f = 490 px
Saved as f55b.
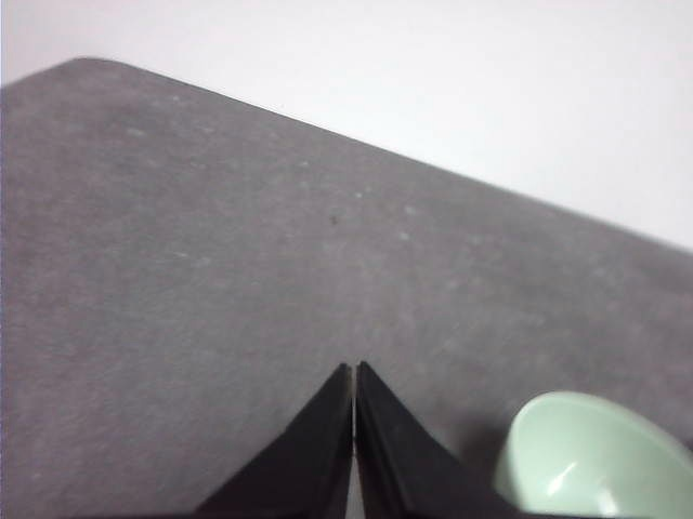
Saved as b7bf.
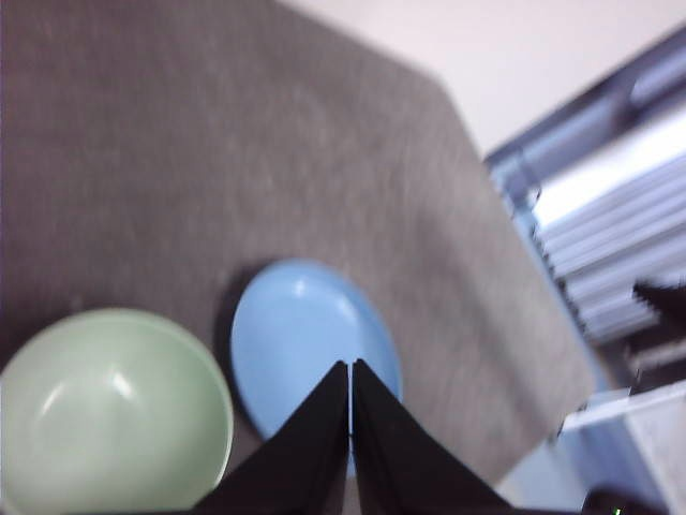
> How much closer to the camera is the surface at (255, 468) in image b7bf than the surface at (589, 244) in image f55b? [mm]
611 mm.
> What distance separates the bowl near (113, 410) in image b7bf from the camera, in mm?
~329 mm.
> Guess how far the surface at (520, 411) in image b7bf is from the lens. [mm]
~705 mm.
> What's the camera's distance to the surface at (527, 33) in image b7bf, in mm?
~1091 mm.
